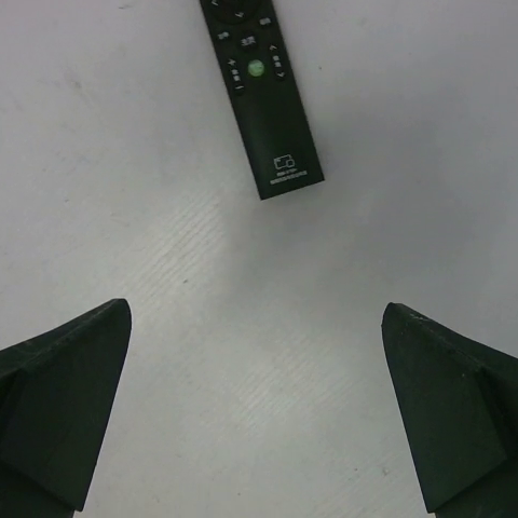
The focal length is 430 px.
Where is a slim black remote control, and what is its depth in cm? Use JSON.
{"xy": [242, 26], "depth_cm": 24.0}
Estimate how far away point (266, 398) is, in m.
0.281
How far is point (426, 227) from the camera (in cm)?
26.1
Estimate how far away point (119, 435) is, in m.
0.289
